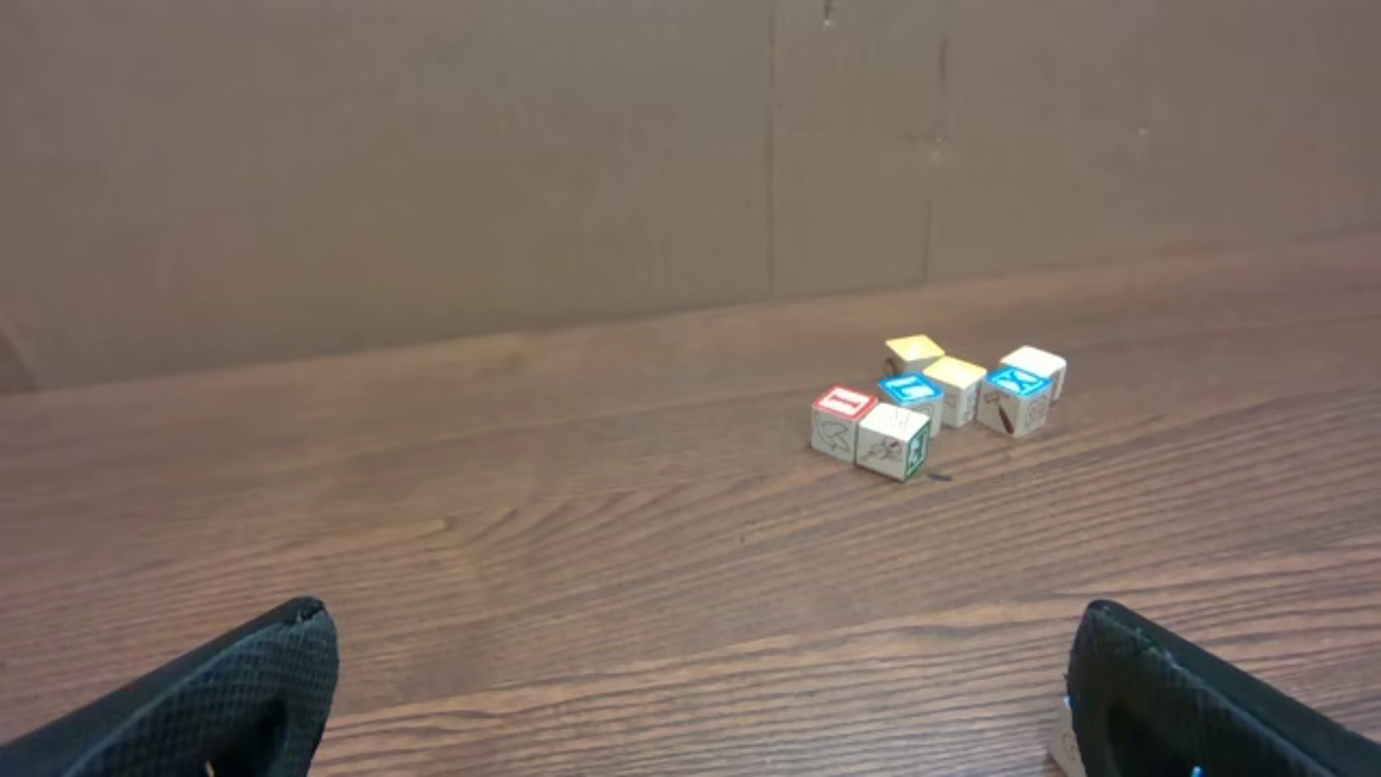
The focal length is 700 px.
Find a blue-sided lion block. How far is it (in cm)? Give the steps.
Location: (913, 391)
Edge pixels: (892, 377), (941, 415)
Size in pixels = sqrt((941 - 892)^2 + (415 - 377)^2) = 62 px
True size ≈ 3.7 cm
Depth = focal length * true size / size in pixels = 700 * 3.7 / 62 = 41.8 cm
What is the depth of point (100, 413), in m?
0.54
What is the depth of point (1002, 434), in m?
0.43
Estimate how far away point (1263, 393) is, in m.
0.45
